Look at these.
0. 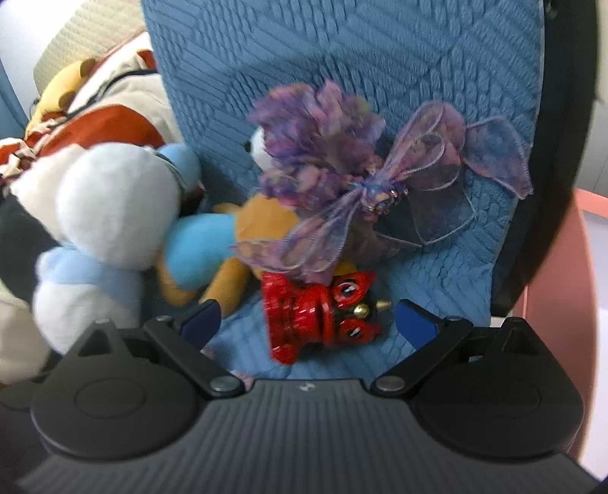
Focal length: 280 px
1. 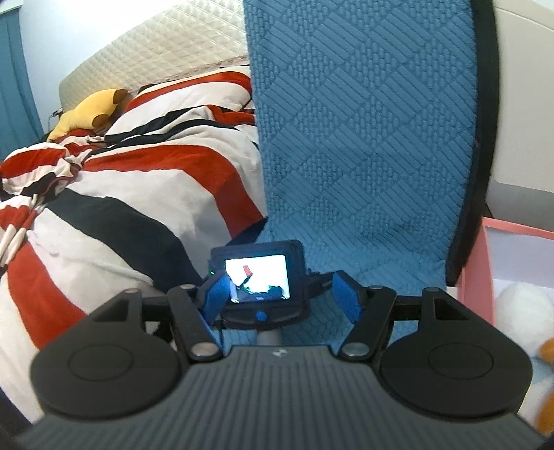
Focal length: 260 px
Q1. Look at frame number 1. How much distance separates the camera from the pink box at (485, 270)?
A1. 0.235m

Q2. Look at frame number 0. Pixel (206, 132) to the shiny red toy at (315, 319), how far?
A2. 0.227m

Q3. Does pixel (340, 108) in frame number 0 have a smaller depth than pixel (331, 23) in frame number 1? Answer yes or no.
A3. yes

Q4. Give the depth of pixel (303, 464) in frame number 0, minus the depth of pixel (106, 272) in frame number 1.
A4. -0.230m

